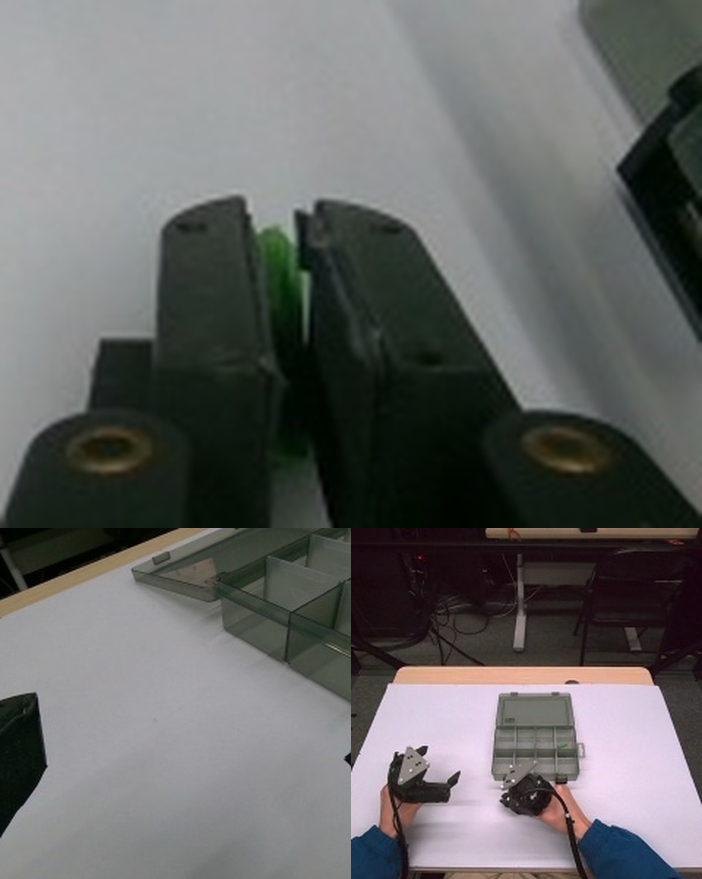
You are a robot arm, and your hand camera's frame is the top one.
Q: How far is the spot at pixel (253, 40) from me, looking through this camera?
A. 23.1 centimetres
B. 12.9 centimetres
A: B
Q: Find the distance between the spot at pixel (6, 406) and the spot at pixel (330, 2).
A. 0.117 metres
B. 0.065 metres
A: B
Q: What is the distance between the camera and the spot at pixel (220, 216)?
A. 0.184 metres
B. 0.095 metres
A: B
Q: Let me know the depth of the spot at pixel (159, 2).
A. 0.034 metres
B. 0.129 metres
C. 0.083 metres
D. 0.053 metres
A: B
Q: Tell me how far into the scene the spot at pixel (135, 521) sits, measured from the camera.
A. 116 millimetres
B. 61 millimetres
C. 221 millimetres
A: B
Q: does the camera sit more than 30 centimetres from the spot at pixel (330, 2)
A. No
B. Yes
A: A
